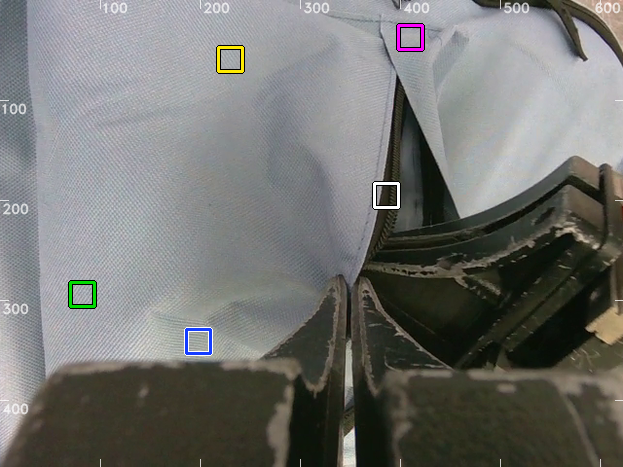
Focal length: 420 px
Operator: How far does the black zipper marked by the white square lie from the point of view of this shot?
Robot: 17.1 centimetres
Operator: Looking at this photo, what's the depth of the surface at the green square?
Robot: 18.2 centimetres
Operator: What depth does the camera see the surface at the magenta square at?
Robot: 19.2 centimetres
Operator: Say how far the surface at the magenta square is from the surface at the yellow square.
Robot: 8.3 centimetres
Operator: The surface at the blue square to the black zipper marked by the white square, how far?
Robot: 10.0 centimetres
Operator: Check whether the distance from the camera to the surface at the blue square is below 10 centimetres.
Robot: No
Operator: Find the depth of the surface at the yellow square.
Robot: 17.7 centimetres
